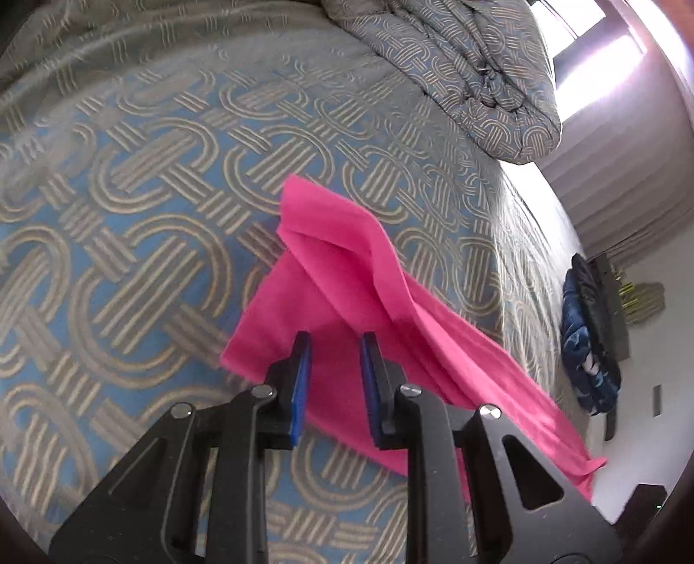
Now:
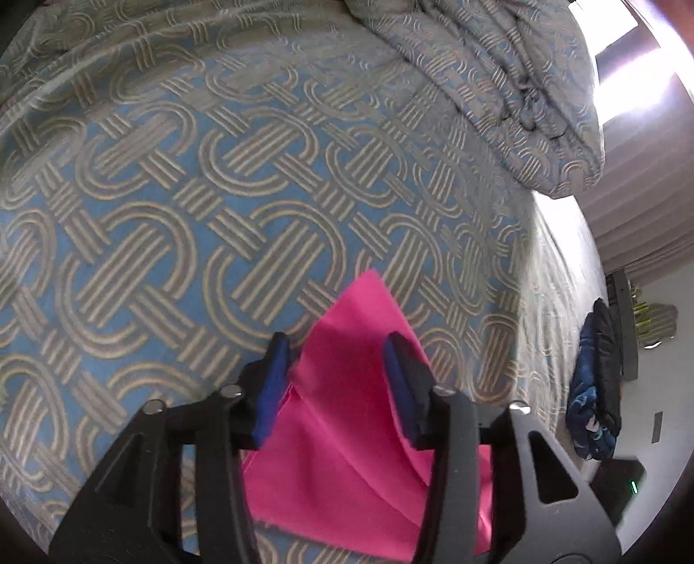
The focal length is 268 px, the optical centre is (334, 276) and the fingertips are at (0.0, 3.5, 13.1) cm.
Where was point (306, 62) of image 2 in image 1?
[311, 81]
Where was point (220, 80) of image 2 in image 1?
[233, 97]
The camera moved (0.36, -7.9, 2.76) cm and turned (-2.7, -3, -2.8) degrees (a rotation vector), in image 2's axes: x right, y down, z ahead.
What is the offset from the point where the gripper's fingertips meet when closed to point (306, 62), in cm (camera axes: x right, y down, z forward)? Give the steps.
Match in image 1: (311, 81)
Lens distortion: too large to triangulate
Depth ~ 20.3 cm
Right of the camera ~ -2.8 cm
Down from the camera ~ -21.3 cm
From the fingertips = (right, down, depth) - fingertips = (-2.8, -21.3, 20.3) - (0.0, 3.5, 13.1) = (-2.8, -24.8, 7.2) cm
Between the fingers? no
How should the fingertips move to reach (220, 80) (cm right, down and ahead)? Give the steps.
Match in image 1: (233, 97)
Lens distortion: too large to triangulate
Depth ~ 15.3 cm
Right of the camera ~ -9.0 cm
Down from the camera ~ -15.3 cm
From the fingertips = (right, down, depth) - fingertips = (-9.0, -15.3, 15.3) - (0.0, 3.5, 13.1) = (-9.0, -18.8, 2.2) cm
Between the fingers? no
